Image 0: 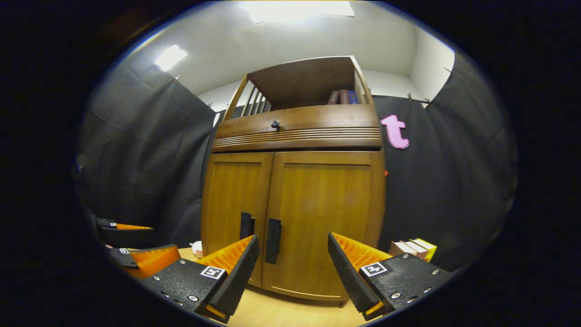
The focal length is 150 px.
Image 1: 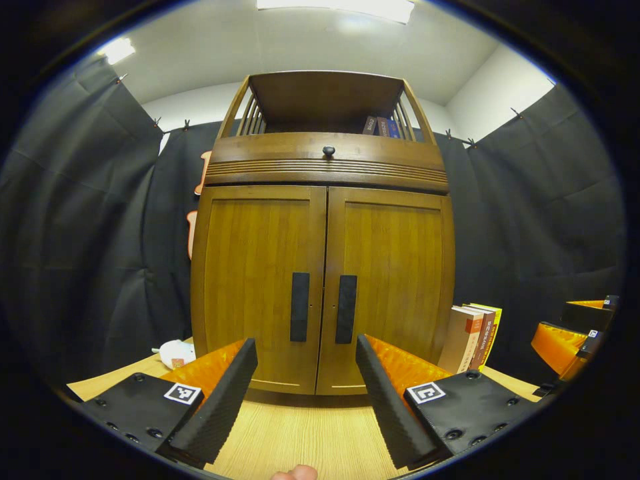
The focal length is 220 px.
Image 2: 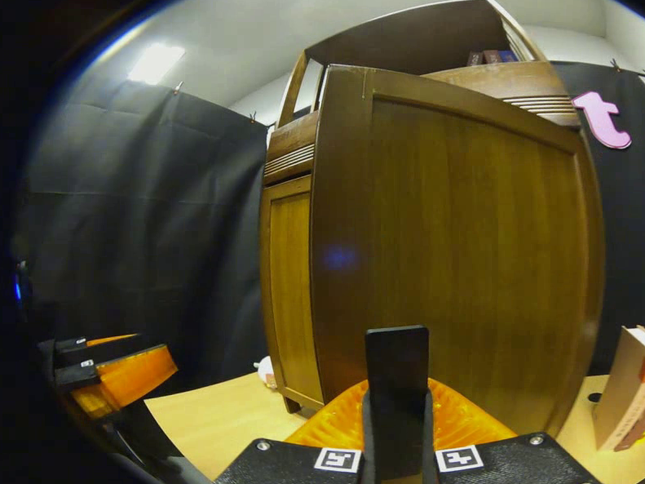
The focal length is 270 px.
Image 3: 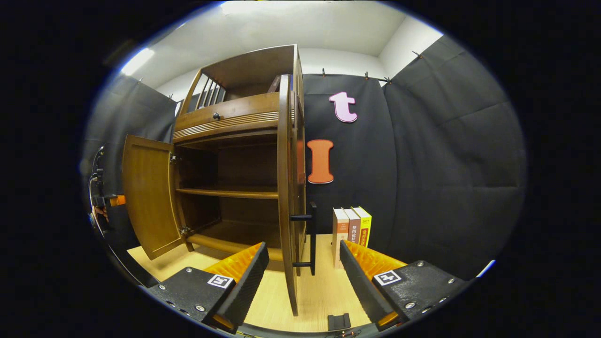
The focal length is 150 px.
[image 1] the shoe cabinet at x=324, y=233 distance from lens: 41.6 cm
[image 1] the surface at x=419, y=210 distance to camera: 42.5 cm
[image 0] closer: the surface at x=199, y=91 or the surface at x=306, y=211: The surface at x=306, y=211
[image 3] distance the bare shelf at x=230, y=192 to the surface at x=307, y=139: 70.8 cm
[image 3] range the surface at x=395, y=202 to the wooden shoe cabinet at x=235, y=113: 116.9 cm
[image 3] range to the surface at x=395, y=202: 95.2 cm
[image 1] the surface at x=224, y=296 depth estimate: 39.7 cm
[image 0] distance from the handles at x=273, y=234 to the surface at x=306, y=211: 10.4 cm
